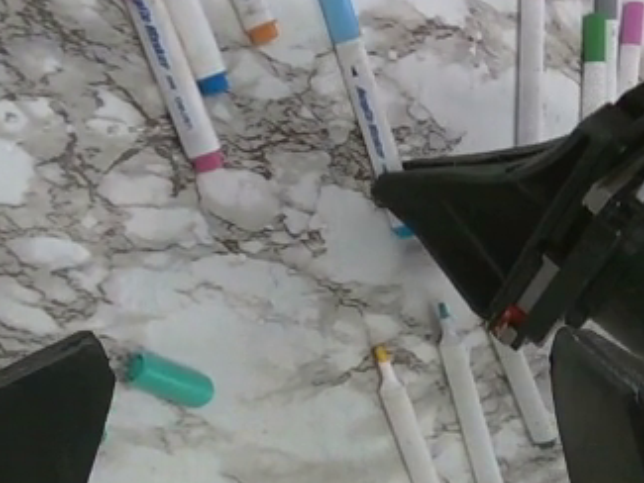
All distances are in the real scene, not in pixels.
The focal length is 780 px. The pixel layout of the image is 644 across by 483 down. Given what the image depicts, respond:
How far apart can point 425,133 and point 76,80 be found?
0.172m

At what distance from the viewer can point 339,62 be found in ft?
1.118

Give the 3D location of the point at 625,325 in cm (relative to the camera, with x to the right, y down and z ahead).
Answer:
(10.8, 3.0, 27.1)

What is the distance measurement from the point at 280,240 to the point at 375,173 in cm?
6.2

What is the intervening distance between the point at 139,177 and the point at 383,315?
0.437ft

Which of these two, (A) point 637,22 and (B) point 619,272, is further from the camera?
(A) point 637,22

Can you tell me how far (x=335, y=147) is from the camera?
34.0 cm

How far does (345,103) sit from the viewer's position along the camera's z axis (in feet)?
1.126

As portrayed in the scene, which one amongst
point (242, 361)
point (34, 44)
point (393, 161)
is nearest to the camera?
point (34, 44)

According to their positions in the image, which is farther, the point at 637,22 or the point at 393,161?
the point at 637,22

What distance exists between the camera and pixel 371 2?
35.4cm

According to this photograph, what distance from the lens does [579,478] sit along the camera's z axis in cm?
13.0

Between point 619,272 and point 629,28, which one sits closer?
point 619,272

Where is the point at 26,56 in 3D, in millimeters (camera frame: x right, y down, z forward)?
(-95, -60, 257)

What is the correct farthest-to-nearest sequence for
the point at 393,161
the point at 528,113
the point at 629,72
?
the point at 629,72 > the point at 528,113 > the point at 393,161

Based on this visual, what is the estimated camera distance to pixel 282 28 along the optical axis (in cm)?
32.1

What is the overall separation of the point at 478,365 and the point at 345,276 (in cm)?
10.4

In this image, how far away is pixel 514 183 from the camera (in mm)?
289

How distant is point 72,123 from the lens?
266mm

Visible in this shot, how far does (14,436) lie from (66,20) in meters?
0.189

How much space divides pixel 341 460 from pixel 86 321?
5.27 inches

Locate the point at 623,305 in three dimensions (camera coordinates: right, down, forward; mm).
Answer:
(107, 23, 268)

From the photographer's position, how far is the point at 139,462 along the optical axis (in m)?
0.280
